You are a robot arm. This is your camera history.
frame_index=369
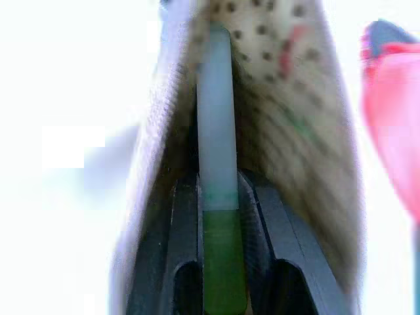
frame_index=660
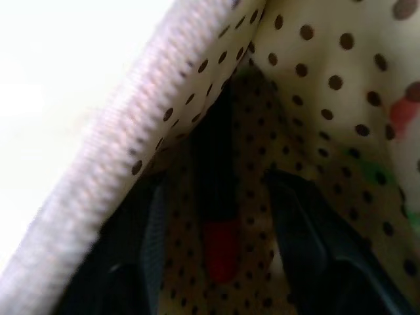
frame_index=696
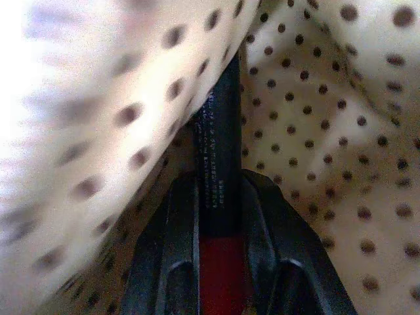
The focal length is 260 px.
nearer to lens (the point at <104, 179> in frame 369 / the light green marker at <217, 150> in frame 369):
The light green marker at <217, 150> in frame 369.
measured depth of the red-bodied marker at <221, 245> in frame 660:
105 millimeters.
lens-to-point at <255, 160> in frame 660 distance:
106 millimeters.
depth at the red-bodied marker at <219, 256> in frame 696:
89 millimeters.
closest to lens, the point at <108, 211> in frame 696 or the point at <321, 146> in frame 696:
The point at <108, 211> in frame 696.
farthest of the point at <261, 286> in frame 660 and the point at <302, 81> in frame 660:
The point at <261, 286> in frame 660.
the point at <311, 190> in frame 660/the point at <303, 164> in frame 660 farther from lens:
The point at <303, 164> in frame 660.
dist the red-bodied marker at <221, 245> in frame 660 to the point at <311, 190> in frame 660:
49 millimeters.
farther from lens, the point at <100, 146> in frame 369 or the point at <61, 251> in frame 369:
The point at <100, 146> in frame 369.
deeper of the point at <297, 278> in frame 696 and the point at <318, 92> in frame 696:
The point at <318, 92> in frame 696.
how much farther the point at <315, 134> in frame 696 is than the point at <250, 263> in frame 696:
33 millimeters.
